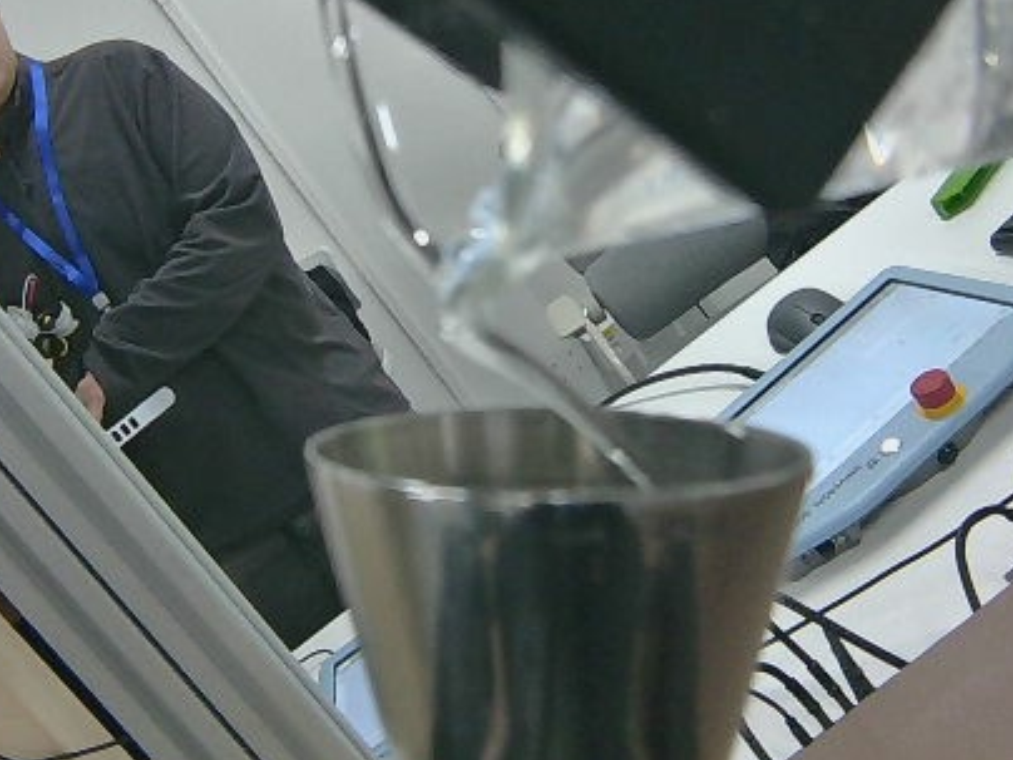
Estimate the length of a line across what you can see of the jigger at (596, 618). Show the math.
Physical size ≈ 10.7 cm
Opposite edges: (354, 618), (766, 618)
Size in the image = 766 - 354 = 412 px
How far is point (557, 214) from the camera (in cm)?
19.0
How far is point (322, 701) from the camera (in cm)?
48.6
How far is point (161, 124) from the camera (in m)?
1.432
